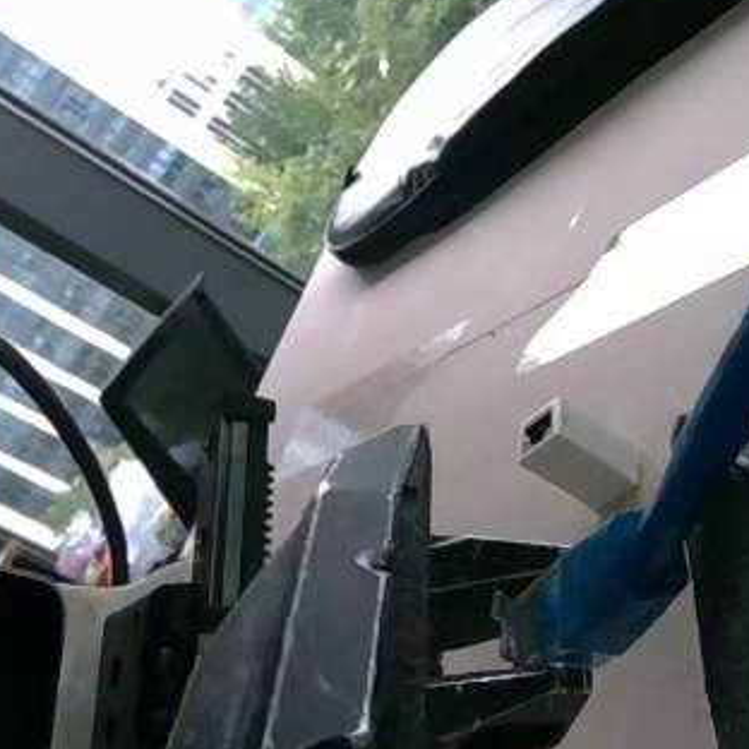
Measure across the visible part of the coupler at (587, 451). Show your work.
Real size ≈ 2.3 cm
Opposite edges: (562, 490), (603, 427)
Apparent size = √((603 - 562)² + (490 - 427)²) = 75 px
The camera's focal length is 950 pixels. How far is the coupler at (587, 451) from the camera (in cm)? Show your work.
Depth = focal length × real size / apparent size = 950 × 2.3 / 75 = 29.1 cm
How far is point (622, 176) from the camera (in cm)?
42.5
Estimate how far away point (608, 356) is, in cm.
35.0
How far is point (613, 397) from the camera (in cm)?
33.1
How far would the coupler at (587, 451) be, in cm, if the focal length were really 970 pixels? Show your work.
Depth = focal length × real size / apparent size = 970 × 2.3 / 75 = 29.7 cm
